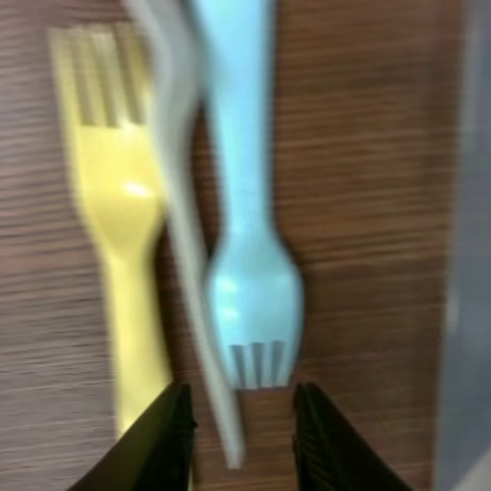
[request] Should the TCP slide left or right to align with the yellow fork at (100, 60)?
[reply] Pretty sure it's left.
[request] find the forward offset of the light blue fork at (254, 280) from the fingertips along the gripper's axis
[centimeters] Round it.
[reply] That'd be 4 cm.
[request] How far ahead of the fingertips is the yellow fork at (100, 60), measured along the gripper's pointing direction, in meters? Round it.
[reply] About 0.05 m along the axis.
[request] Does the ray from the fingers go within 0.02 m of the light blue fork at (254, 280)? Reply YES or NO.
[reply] YES
